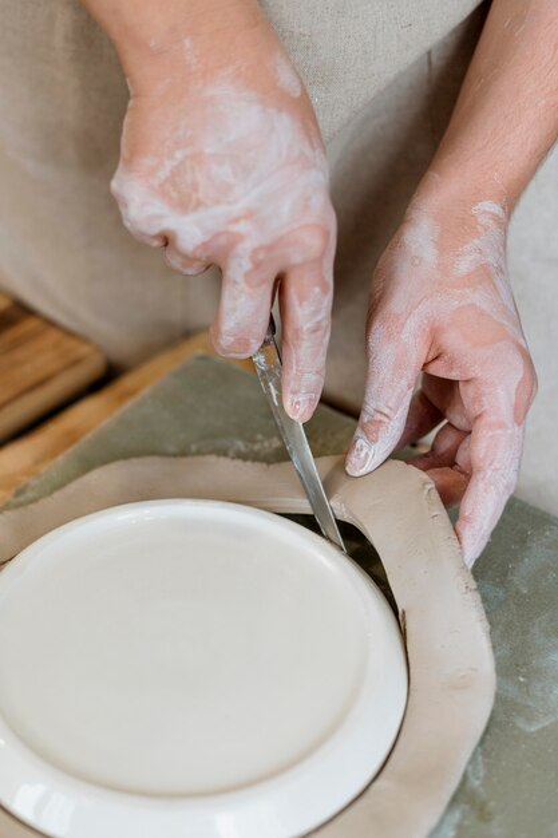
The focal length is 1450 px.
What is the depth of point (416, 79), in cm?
73.1
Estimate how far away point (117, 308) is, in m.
0.91
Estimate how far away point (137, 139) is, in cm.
58.1
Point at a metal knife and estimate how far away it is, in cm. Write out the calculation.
Pixel: (295, 438)
Edge pixels: (270, 320), (343, 550)
Size in the image = sqrt((343 - 270)^2 + (550 - 320)^2) = 241 px
Real size: about 11.0 cm
Distance from the camera = focal length * real size / size in the image = 1450 * 11.0 / 241 = 66.2 cm
